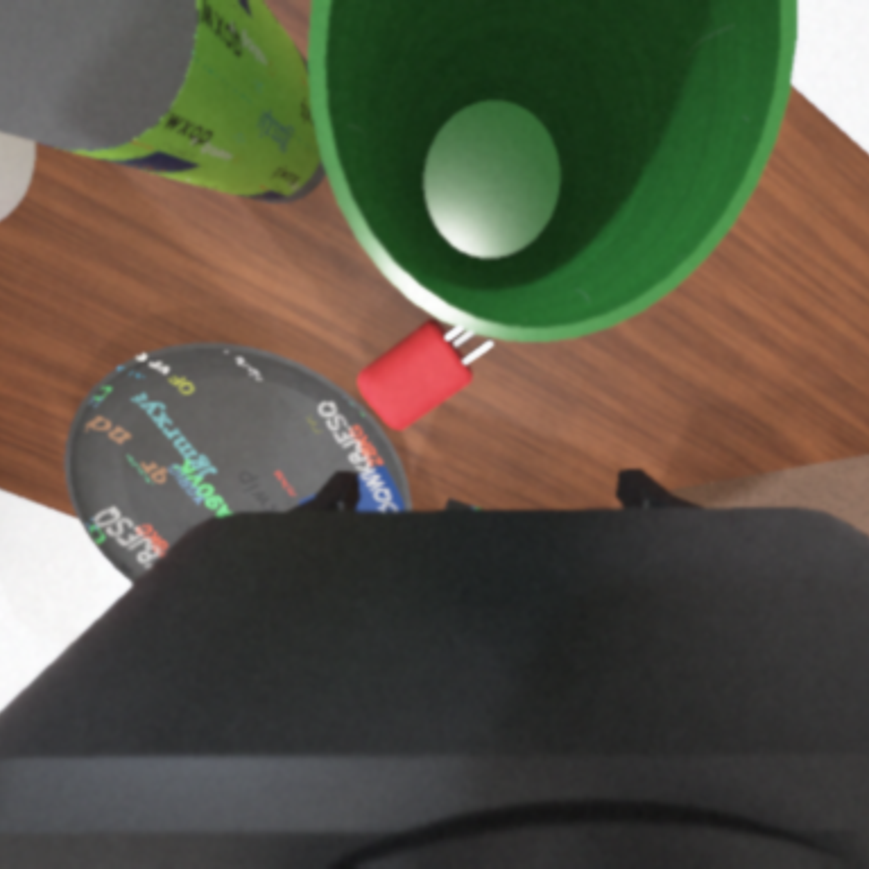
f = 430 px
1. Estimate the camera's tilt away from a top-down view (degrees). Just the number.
23
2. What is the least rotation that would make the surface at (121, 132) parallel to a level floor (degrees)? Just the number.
90
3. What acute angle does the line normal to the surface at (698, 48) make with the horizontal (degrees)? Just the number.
7
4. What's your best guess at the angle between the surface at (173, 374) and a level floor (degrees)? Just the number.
29
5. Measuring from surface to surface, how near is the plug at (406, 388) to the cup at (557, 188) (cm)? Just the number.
1.7
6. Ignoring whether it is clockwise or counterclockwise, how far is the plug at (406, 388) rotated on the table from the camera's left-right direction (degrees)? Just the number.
37
